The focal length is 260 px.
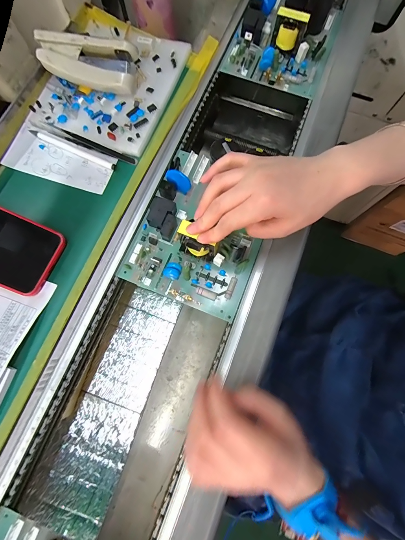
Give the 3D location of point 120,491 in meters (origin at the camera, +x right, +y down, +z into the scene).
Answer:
(-0.106, 0.286, 0.338)

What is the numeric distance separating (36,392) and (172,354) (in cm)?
17.3

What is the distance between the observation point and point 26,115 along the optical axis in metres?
0.34

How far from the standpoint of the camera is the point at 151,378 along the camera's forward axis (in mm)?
368

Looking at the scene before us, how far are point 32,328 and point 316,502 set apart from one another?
30.5 cm

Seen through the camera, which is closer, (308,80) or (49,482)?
(49,482)

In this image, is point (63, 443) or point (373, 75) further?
point (373, 75)

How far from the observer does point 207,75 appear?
14.76 inches

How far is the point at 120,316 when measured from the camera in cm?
38.7

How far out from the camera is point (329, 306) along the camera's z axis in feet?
1.36

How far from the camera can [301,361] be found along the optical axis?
1.269 ft

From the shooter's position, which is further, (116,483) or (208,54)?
(208,54)

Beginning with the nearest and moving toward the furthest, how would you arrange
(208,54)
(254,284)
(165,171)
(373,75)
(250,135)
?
(254,284) < (165,171) < (208,54) < (250,135) < (373,75)

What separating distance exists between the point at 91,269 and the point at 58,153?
0.17 metres

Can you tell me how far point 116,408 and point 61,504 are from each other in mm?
125

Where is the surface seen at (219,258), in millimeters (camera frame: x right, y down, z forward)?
(19, -13, 289)

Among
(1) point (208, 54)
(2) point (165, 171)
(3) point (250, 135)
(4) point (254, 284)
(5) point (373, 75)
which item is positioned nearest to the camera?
(4) point (254, 284)

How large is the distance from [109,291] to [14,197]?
0.17 m

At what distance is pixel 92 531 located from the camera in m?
0.32

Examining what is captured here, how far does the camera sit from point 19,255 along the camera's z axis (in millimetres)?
284

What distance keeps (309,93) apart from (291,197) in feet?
0.84

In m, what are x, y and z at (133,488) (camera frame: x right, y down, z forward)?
(-0.089, 0.284, 0.340)

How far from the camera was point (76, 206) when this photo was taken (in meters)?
0.32
